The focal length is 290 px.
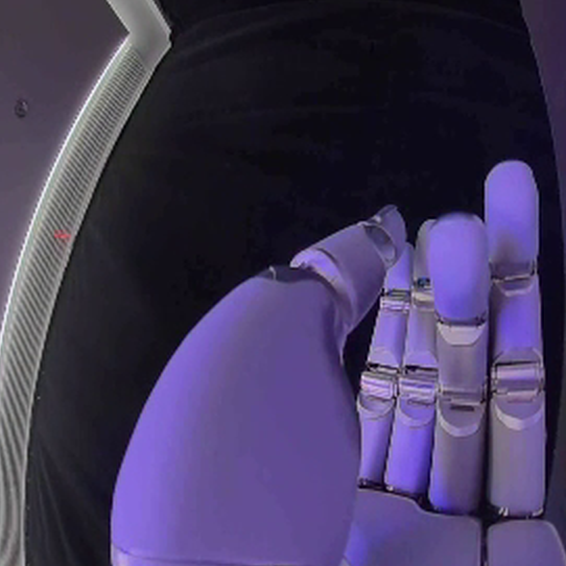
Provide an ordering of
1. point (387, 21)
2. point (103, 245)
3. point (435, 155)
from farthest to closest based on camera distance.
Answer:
point (103, 245) → point (387, 21) → point (435, 155)

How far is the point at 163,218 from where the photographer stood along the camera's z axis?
913mm

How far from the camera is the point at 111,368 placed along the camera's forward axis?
0.85 m

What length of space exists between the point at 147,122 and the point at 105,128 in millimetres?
347

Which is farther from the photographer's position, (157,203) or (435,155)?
(157,203)

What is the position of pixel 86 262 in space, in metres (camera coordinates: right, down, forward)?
(-0.870, -0.094, 1.119)

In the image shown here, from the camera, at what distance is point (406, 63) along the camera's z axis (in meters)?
0.66

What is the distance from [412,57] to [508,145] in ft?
1.13

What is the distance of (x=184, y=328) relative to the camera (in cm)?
73.6

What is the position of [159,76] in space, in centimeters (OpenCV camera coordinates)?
(-66.6, -87.0, 131.9)

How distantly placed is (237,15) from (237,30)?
13.2 cm

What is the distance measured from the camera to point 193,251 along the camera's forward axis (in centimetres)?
79.9

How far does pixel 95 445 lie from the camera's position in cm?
80.6

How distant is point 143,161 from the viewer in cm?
110.2

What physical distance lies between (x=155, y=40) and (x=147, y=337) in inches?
54.02

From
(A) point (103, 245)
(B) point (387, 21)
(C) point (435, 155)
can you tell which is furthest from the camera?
(A) point (103, 245)

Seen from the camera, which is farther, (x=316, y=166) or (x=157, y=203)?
(x=157, y=203)

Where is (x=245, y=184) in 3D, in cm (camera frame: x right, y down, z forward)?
(-10.6, -21.6, 77.5)

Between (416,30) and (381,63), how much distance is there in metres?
0.17

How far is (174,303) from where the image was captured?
78.1 cm

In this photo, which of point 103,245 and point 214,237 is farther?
point 103,245

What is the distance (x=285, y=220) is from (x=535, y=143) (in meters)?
0.61

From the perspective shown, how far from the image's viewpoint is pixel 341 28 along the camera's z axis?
32.01 inches
